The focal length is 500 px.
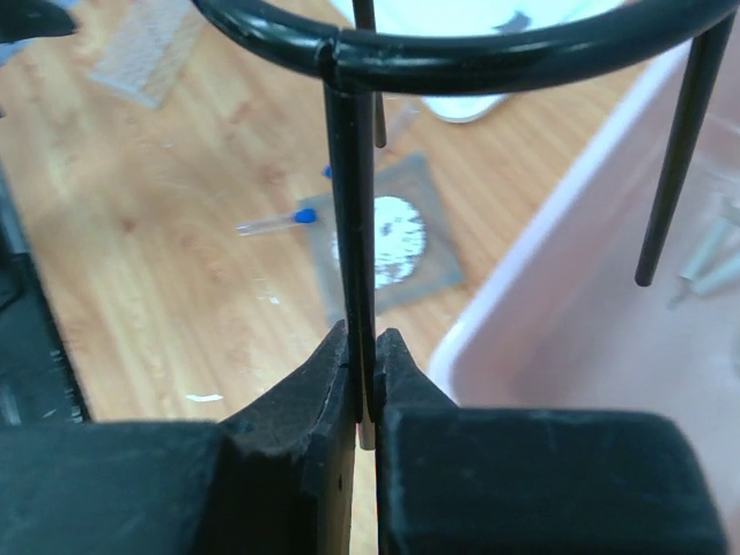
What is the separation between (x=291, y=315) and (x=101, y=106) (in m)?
0.367

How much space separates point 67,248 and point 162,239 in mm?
123

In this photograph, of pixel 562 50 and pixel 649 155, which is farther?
pixel 649 155

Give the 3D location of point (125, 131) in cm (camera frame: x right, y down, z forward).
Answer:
(-27.5, -16.5, 56.5)

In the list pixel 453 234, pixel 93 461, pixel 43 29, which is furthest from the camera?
pixel 453 234

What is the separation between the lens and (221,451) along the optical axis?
0.116ft

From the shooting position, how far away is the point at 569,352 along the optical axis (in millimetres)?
365

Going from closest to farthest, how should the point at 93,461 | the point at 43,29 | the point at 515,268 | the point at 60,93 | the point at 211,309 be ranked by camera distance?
the point at 93,461 < the point at 515,268 < the point at 43,29 < the point at 211,309 < the point at 60,93

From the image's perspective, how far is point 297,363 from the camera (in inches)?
16.98

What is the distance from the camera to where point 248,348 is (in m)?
0.449

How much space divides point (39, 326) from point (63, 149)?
21.0 cm

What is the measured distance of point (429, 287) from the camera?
0.411m

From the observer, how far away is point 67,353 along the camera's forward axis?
0.512 meters

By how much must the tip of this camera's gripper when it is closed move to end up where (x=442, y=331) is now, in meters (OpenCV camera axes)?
(0.059, 0.026, 0.251)

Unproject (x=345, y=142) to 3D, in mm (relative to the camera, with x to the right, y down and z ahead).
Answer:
(-3, -19, 72)

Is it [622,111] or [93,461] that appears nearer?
[93,461]

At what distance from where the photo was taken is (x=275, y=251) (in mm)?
466

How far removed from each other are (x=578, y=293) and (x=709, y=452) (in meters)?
0.135

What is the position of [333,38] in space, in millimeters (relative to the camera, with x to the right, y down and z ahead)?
(-4, -29, 60)

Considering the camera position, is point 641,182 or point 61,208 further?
point 61,208

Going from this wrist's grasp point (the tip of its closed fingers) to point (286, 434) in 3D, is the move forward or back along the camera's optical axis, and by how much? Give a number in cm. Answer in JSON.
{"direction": "back", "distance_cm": 7.8}

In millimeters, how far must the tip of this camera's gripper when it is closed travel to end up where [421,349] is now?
259

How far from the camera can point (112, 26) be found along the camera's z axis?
2.026 ft

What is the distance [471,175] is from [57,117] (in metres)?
0.508

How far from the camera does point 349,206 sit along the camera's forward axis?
80 millimetres

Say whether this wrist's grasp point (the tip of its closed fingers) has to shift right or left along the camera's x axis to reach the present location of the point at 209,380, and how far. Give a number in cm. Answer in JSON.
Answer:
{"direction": "left", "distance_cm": 14.4}

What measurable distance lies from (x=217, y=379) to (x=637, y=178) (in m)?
0.383
